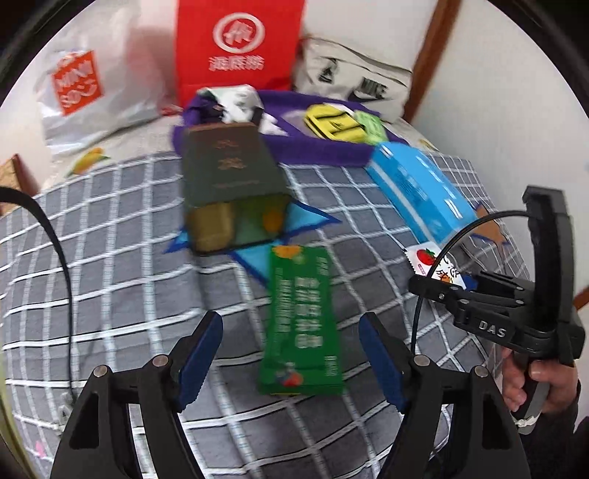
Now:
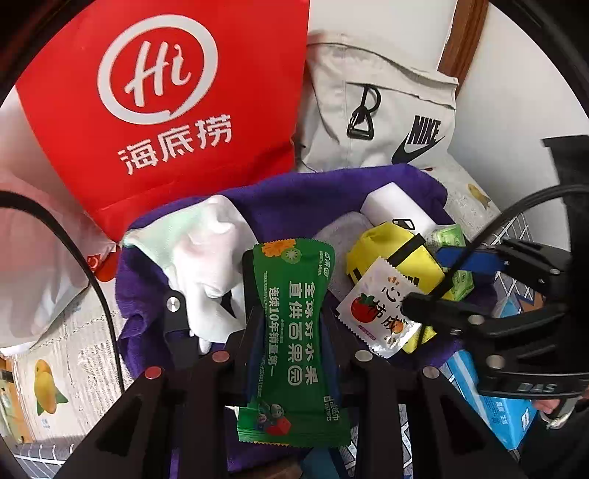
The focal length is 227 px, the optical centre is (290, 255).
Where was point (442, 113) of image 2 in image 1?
[390, 83]
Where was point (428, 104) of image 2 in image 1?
[376, 75]
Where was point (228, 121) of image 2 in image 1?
[263, 60]
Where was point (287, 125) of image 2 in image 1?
[287, 69]
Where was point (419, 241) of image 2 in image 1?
[346, 114]
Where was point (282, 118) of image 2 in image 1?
[285, 65]
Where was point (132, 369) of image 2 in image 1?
[187, 118]
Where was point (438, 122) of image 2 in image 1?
[384, 86]
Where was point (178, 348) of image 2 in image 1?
[213, 122]
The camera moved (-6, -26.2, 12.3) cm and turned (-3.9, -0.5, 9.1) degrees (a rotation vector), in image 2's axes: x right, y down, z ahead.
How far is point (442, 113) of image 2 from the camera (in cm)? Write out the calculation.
Match in image 1: (390, 83)
Lens distortion: too large to triangulate
Depth ≈ 23.9 cm
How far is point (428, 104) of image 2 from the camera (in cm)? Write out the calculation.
Match in image 1: (376, 75)
Lens distortion: too large to triangulate
Depth ≈ 21.8 cm
